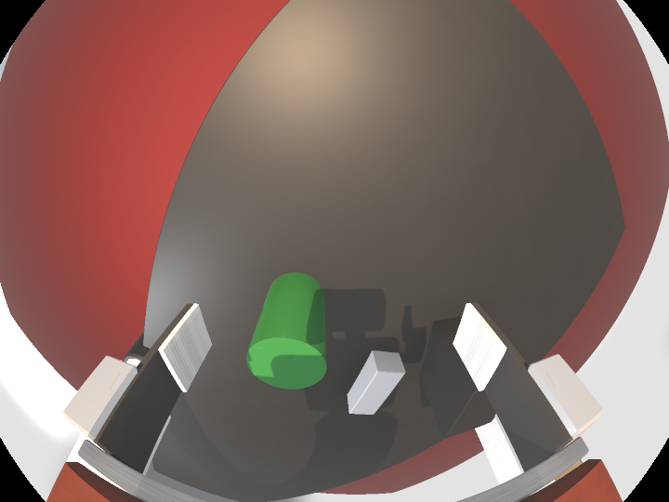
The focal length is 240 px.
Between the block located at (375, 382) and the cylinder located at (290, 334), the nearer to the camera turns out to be the cylinder.
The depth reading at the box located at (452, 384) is 169 mm.
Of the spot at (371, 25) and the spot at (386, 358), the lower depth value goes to the spot at (371, 25).
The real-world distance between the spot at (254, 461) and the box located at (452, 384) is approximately 498 mm.
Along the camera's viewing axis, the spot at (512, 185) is 168 mm out.
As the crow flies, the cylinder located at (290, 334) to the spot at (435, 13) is 259 mm.
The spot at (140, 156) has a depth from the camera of 790 mm.
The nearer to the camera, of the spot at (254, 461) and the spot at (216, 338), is the spot at (216, 338).
